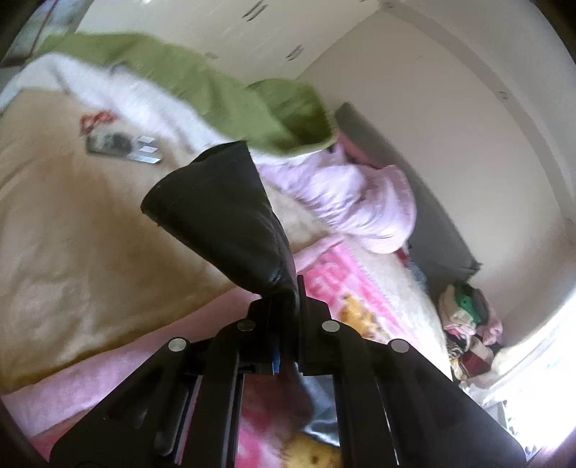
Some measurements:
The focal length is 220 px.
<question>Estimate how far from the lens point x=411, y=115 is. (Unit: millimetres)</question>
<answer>Roughly 1801 millimetres.</answer>
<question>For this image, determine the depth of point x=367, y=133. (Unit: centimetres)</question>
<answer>Roughly 191 centimetres.</answer>
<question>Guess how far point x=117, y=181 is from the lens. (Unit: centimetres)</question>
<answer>Roughly 25 centimetres.</answer>
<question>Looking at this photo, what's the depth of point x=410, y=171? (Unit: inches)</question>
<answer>Roughly 72 inches.</answer>
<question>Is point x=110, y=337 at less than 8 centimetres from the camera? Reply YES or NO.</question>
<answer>NO.</answer>
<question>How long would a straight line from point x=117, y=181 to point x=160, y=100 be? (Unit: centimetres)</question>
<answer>Roughly 23 centimetres.</answer>
